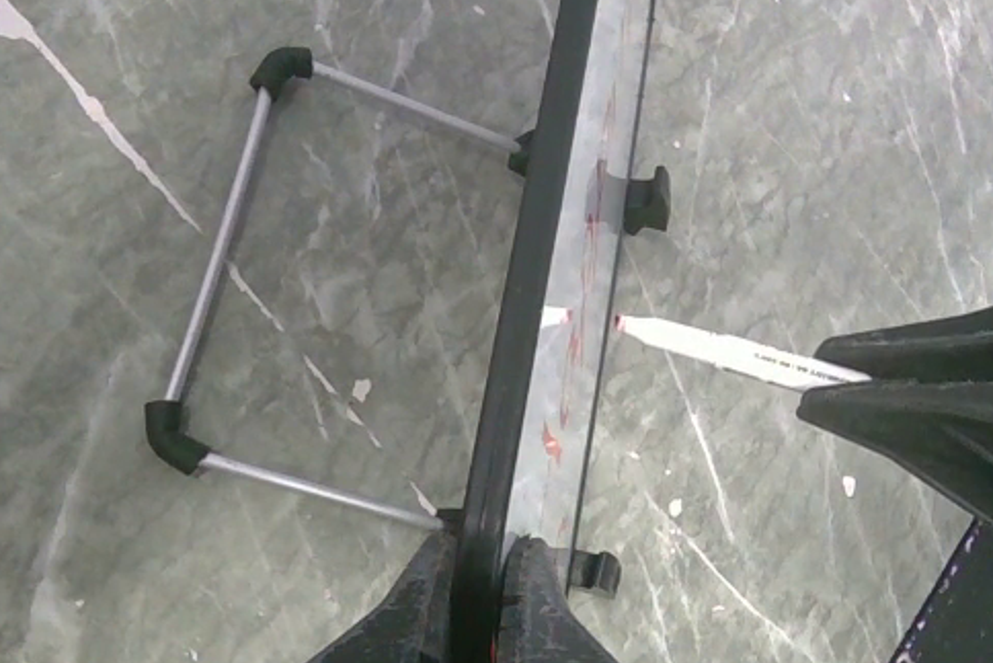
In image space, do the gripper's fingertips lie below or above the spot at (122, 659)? above
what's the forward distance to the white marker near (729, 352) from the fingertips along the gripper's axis 0.096 m
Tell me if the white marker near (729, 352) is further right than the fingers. yes
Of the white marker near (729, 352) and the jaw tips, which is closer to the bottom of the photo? the jaw tips
